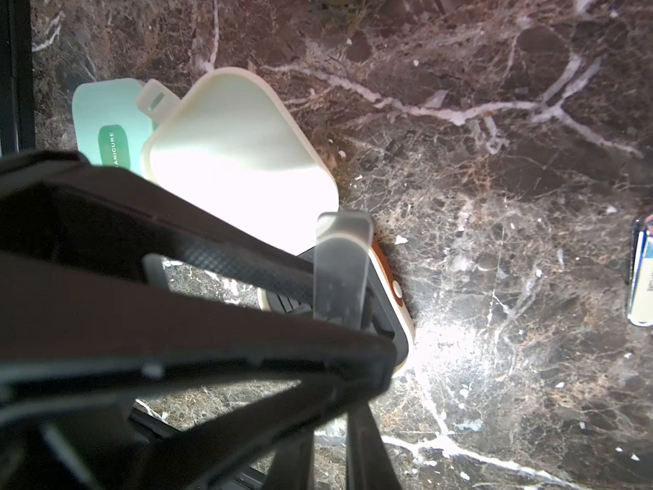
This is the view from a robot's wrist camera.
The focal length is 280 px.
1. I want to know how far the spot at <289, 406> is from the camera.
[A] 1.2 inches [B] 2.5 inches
B
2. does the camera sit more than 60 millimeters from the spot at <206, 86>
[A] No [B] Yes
B
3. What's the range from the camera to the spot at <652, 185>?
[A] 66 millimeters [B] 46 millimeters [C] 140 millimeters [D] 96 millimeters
C
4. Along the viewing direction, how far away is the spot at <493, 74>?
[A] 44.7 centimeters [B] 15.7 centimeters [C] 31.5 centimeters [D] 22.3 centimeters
B
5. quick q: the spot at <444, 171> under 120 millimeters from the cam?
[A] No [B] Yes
A
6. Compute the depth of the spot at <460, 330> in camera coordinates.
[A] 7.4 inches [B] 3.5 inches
A
